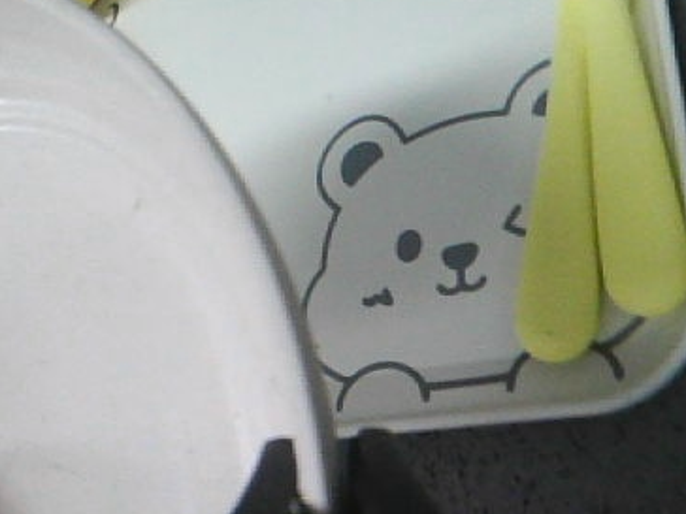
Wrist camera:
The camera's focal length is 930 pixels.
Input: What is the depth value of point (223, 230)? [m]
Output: Maybe 0.132 m.
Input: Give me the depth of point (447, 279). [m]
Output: Close to 0.279 m.
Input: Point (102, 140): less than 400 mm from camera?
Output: yes
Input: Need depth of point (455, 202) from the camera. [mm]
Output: I'd estimate 287 mm.
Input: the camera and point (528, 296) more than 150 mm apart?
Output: yes
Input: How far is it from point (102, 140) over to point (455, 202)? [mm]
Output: ~154 mm
